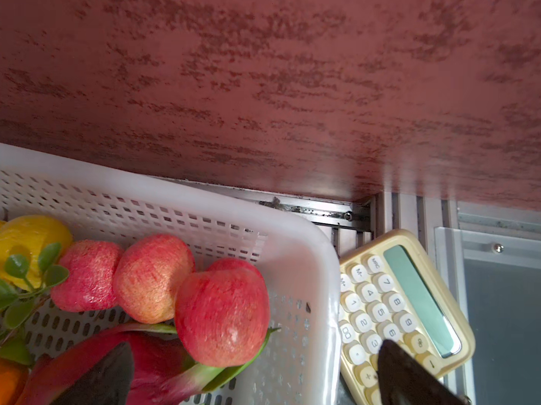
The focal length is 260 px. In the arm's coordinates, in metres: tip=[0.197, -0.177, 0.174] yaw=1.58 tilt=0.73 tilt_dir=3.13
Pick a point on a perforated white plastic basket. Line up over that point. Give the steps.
Perforated white plastic basket: at (322, 291)
Where the gripper would land: (247, 333)
Gap right in the picture ≈ 0.048 m
Gap up in the picture ≈ 0.022 m
Picture right, in the arm's axes = (cos(yaw), sin(yaw)) = (cos(1.58), sin(1.58)) = (-0.009, 1.000)
Picture up, in the arm's axes = (-sin(yaw), cos(yaw)) = (-1.000, -0.009)
Move = gap right × picture right + gap up × picture up = 0.048 × (-0.009, 1.000) + 0.022 × (-1.000, -0.009) = (-0.022, 0.048) m
Goal = tip + move = (0.197, -0.177) + (-0.022, 0.048) = (0.175, -0.129) m
Distance to move = √((-0.022)² + 0.048²) = 0.053 m
Already lined up (within 0.02 m)? 0.053 ≥ 0.02, so no
